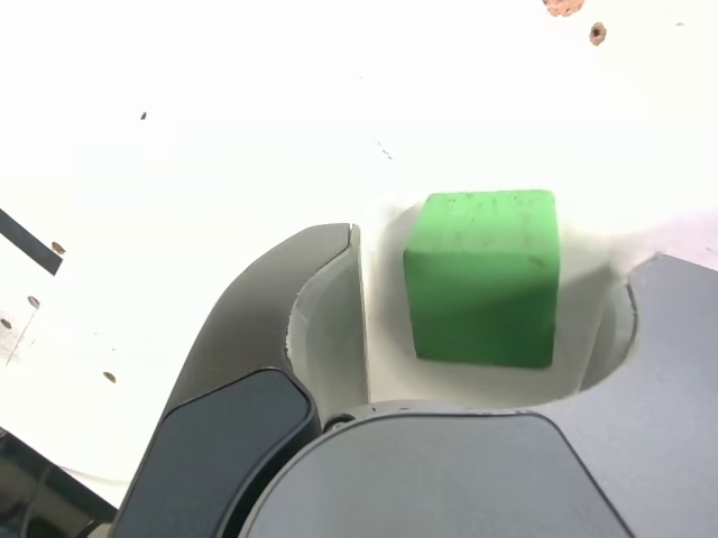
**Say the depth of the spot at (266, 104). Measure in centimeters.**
14.9 centimeters.

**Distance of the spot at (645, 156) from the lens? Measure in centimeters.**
12.1 centimeters.

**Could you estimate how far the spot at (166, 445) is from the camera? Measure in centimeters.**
6.5 centimeters.

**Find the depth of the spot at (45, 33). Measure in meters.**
0.161 meters.

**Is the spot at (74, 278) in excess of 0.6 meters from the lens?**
No.

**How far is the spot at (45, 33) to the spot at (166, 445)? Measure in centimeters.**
17.2 centimeters.

